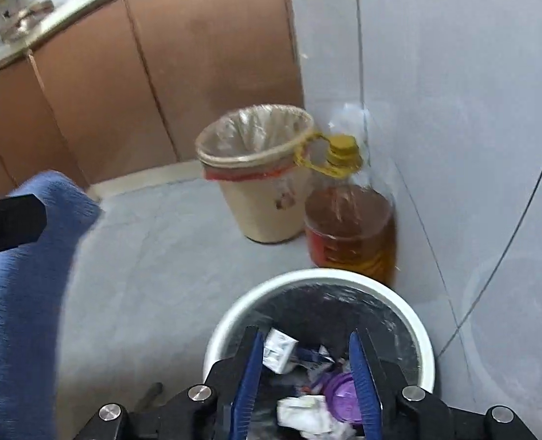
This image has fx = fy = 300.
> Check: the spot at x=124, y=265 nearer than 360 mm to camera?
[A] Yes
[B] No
[B] No
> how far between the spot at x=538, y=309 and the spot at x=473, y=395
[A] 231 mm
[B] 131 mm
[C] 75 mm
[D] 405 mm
[B] 131 mm
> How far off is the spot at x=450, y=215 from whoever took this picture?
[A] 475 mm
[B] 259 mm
[B] 259 mm
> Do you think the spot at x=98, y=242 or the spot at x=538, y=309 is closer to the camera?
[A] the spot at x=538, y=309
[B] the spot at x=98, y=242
[A] the spot at x=538, y=309
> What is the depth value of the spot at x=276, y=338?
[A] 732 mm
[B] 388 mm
[B] 388 mm
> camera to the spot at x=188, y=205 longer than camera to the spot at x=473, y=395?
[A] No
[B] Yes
[B] Yes
